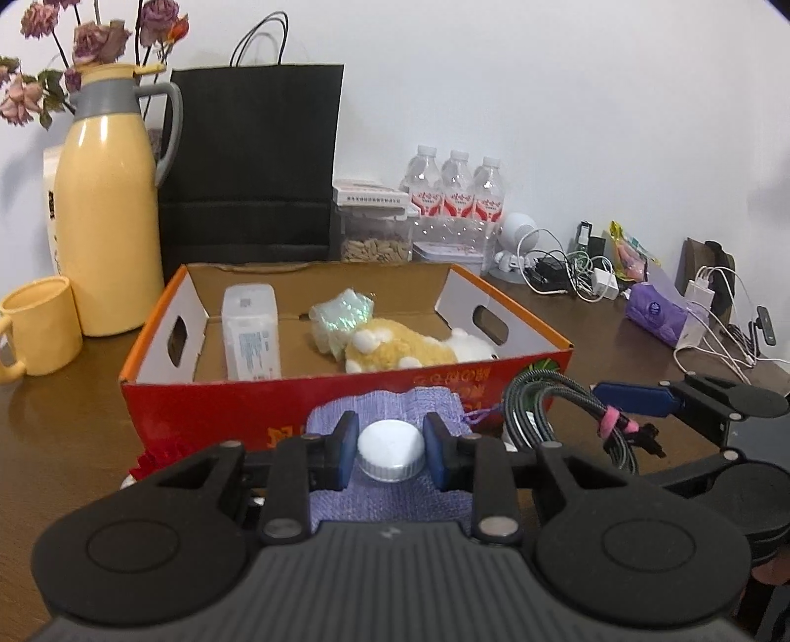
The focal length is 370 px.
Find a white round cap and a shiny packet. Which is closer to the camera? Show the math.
White round cap: pixel (391, 452), depth: about 13.2 cm
Shiny packet: pixel (341, 316), depth: about 33.7 cm
Depths: 13.2 < 33.7
Answer: white round cap
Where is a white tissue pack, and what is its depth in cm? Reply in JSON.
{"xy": [250, 331], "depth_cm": 24.5}
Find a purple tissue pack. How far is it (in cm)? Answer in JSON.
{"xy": [657, 316], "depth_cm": 51.4}
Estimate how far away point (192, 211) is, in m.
0.45
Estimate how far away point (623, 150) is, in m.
0.69
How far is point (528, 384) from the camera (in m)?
0.20
